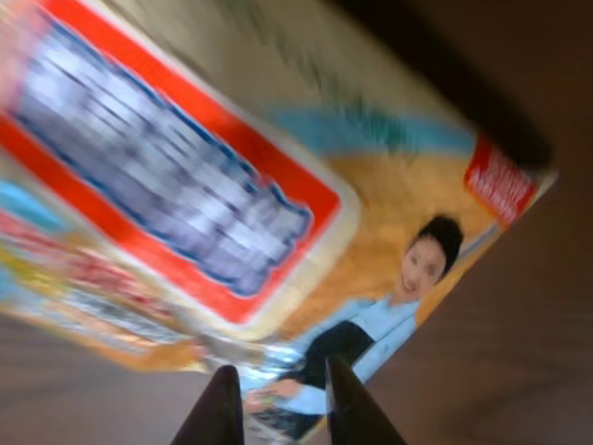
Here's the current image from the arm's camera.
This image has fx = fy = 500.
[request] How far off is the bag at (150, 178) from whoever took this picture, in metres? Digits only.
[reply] 0.127
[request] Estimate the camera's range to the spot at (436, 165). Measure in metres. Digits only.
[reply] 0.139
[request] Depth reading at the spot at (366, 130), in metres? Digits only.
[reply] 0.131
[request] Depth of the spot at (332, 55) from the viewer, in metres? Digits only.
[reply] 0.124
